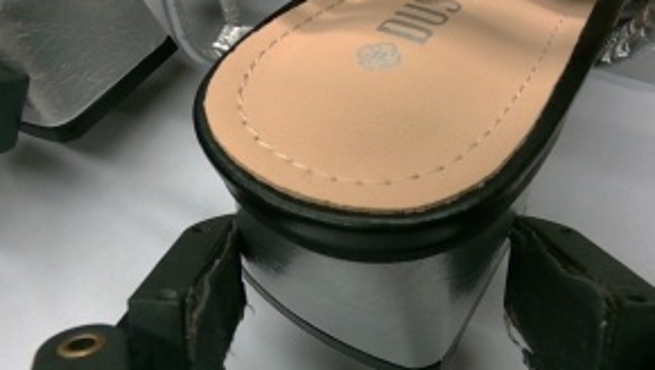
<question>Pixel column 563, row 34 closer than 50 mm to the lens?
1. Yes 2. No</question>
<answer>2</answer>
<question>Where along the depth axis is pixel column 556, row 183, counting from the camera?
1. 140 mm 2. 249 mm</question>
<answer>1</answer>
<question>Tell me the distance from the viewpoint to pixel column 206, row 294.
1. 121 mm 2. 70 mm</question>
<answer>2</answer>
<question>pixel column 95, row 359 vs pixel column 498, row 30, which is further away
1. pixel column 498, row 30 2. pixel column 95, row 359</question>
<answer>1</answer>
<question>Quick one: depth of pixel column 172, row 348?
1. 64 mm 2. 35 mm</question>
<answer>1</answer>
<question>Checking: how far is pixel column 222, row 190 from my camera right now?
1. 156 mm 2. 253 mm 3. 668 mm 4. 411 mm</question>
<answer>1</answer>
